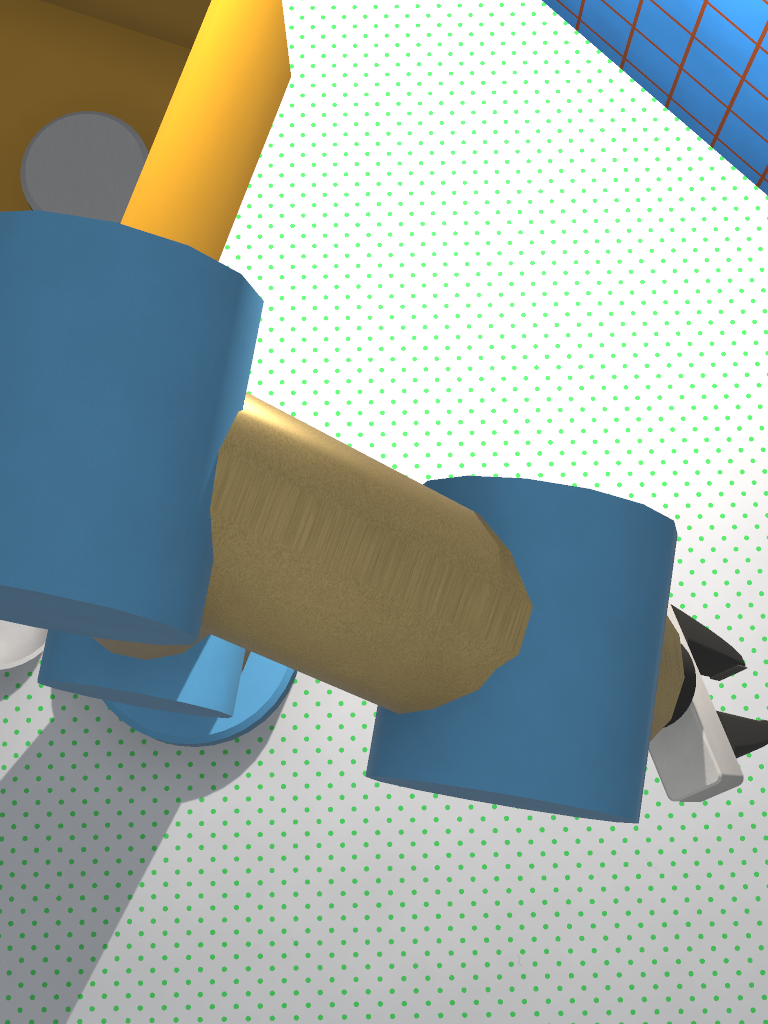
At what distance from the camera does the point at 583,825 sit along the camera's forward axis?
0.986m

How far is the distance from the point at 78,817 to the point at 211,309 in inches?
22.90

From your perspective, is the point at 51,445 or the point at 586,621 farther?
the point at 586,621

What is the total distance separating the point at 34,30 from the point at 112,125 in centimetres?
11.3

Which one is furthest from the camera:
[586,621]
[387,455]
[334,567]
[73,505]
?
[387,455]

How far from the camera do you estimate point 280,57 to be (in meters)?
1.041

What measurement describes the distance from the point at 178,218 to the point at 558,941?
1.604 feet

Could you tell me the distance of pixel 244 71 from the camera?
961 millimetres

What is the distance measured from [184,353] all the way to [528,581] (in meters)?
0.156

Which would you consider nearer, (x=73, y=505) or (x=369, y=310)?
(x=73, y=505)

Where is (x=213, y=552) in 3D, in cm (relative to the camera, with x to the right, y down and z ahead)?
(-5.3, 1.3, 49.3)

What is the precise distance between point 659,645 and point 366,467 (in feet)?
0.448

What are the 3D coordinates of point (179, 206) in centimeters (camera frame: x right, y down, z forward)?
(-11.8, -17.6, 91.9)

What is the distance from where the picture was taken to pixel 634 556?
0.569 metres

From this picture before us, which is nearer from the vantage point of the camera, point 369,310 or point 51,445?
point 51,445

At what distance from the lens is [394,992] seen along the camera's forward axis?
96.6 cm

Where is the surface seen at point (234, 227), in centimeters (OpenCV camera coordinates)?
(-10.0, -19.0, 106.8)

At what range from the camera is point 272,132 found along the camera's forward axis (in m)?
1.082

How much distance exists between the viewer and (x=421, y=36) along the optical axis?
109.7 centimetres

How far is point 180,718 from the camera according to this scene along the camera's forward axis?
965 mm

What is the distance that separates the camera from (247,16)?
92.5 cm

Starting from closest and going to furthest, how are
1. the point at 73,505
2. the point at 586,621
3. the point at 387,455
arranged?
the point at 73,505 < the point at 586,621 < the point at 387,455

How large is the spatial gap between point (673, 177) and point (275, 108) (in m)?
0.272
